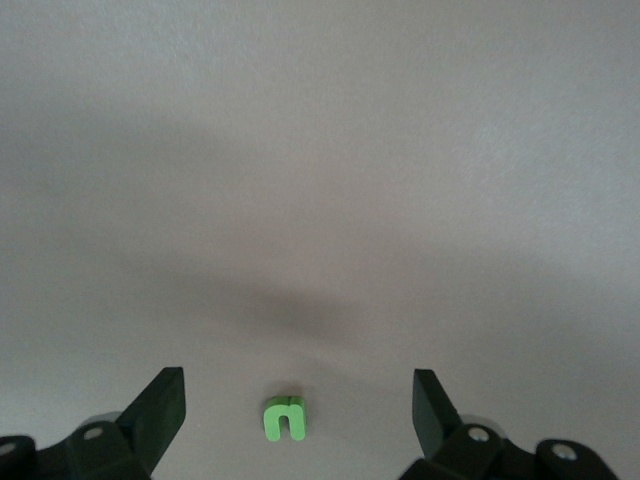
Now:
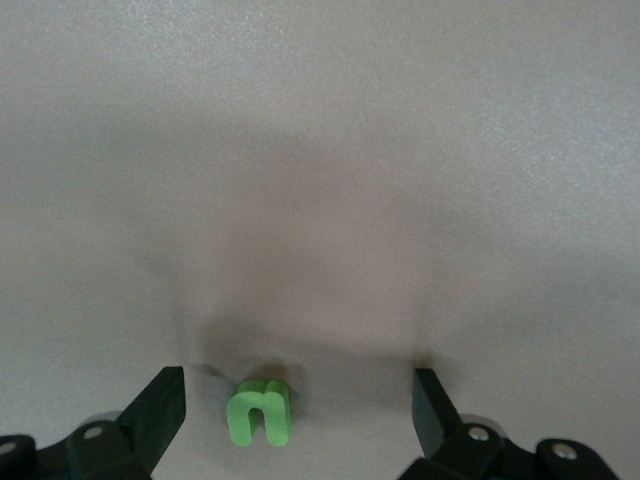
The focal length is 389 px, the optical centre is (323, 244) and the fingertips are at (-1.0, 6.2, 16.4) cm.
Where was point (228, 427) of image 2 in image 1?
[264, 429]
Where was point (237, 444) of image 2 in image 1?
[270, 440]
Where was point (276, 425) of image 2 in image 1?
[297, 426]
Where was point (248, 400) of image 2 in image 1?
[278, 410]
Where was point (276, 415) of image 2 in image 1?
[297, 419]
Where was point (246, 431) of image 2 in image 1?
[277, 431]
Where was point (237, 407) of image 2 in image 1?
[271, 415]
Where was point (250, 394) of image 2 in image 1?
[279, 406]
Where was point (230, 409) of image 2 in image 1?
[266, 417]
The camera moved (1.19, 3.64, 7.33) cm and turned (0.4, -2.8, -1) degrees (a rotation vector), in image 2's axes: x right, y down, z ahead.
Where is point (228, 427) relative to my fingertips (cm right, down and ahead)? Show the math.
Same point in image 1: (264, 429)
Lens distortion: small
With the camera's turn undone = (264, 429) rotated by (-0.4, 2.8, 1) degrees = (280, 430)
Shift in x = 280 - 228 = 52 px
Pixels from centre = 280 - 323 = -43 px
Depth = (focal length * move right - pixels from centre * move ahead) / shift = (389 * 1.19 - (-43) * 7.33) / 52 = (462.91 - (-315.19)) / 52 = 778.1 / 52 = 15.0 cm
Right of the camera = (x - centre x) * depth / focal length = (228 - 323) * 15.0 / 389 = -3.7 cm
Down from the camera = (y - centre y) * depth / focal length = (427 - 244) * 15.0 / 389 = 7.1 cm
From the fingertips = (right, down, depth) - fingertips = (-3.7, 7.1, 15.0) - (-1.0, 6.2, 16.4) = (-2.7, 0.9, -1.4) cm
Between the fingers? maybe
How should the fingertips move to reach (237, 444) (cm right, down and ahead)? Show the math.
Same point in image 1: (270, 440)
Lens distortion: small
With the camera's turn undone = (270, 440) rotated by (-0.4, 2.8, 1) degrees = (286, 442)
Shift in x = 286 - 237 = 49 px
Pixels from centre = 286 - 323 = -37 px
Depth = (focal length * move right - pixels from centre * move ahead) / shift = (389 * 1.19 - (-37) * 7.33) / 49 = (462.91 - (-271.21)) / 49 = 734.12 / 49 = 15.0 cm
Right of the camera = (x - centre x) * depth / focal length = (237 - 323) * 15.0 / 389 = -3.3 cm
Down from the camera = (y - centre y) * depth / focal length = (444 - 244) * 15.0 / 389 = 7.7 cm
From the fingertips = (right, down, depth) - fingertips = (-3.3, 7.7, 15.0) - (-1.0, 6.2, 16.4) = (-2.3, 1.5, -1.4) cm
Between the fingers? maybe
